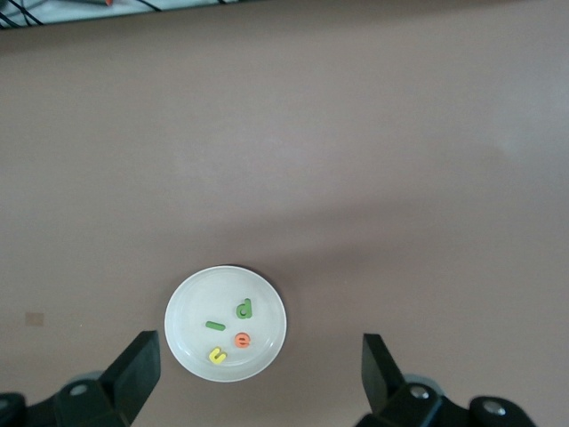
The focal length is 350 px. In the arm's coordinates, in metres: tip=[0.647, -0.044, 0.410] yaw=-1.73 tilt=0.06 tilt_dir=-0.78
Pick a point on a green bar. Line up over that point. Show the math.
Green bar: pixel (212, 325)
Where the gripper would land: (269, 233)
Error right in the image ≈ -0.099 m
Error up in the image ≈ -0.154 m
Image right, in the arm's axes = (cos(yaw), sin(yaw)) = (cos(-1.73), sin(-1.73)) = (-0.159, -0.987)
Image up, in the arm's axes = (-sin(yaw), cos(yaw)) = (0.987, -0.159)
Move = error right · image right + error up · image up = -0.099 · (-0.159, -0.987) + (-0.154) · (0.987, -0.159) = (-0.136, 0.122) m
Target = tip + move = (0.647, -0.044) + (-0.136, 0.122) = (0.511, 0.078) m
Length of the move = √((-0.136)² + 0.122²) = 0.183 m
Lined up before the move (within 0.02 m)? 0.183 ≥ 0.02, so no
